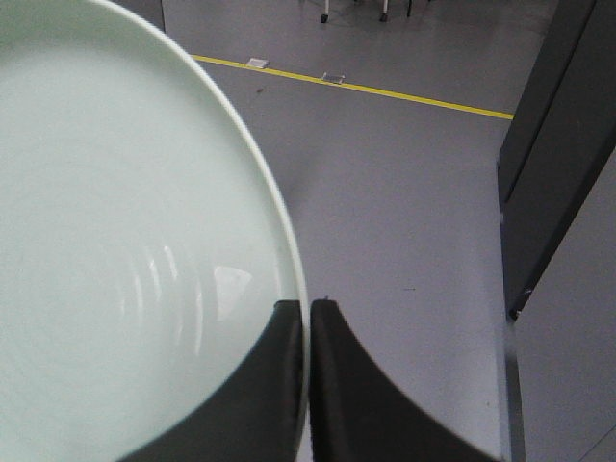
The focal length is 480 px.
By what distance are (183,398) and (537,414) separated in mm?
1093

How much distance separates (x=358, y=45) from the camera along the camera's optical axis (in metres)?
3.07

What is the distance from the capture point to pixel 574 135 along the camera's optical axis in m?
1.21

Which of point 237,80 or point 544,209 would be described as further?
point 237,80

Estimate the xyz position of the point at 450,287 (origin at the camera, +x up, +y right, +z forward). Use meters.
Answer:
(-0.232, 0.462, 1.516)

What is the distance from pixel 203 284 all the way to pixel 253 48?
9.750ft

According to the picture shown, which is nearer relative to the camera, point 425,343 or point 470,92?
point 425,343

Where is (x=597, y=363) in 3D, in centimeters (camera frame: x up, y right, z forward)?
(-25.6, 49.9, 81.7)

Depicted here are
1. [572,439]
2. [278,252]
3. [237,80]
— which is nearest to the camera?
[278,252]

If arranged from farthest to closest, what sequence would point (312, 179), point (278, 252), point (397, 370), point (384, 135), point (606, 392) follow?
point (384, 135)
point (312, 179)
point (397, 370)
point (606, 392)
point (278, 252)

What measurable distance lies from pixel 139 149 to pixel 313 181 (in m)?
1.76

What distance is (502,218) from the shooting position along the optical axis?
177.9 centimetres

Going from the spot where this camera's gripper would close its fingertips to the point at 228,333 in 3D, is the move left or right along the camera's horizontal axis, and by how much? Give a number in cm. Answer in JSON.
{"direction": "left", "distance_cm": 2.3}

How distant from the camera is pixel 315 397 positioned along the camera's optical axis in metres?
0.10

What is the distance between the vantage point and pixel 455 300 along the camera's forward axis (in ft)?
4.83

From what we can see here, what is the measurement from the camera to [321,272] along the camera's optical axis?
5.001 ft

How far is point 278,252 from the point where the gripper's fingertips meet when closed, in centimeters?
2.4

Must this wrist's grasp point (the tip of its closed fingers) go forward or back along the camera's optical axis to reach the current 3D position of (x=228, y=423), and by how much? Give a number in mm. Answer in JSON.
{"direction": "back", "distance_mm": 53}

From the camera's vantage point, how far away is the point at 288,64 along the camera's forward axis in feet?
9.04

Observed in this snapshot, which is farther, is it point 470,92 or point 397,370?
point 470,92

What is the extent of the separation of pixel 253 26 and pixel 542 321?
108.02 inches

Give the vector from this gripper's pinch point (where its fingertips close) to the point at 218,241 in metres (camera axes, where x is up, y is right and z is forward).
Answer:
(0.022, -0.026, 0.020)

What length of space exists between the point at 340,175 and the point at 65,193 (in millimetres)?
1821

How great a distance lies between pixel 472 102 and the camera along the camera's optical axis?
2.55 m

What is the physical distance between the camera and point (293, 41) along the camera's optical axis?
303.5 cm

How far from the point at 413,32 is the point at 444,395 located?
2.77 m

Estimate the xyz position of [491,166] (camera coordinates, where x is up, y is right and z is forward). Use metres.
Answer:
(0.208, 0.805, 2.070)
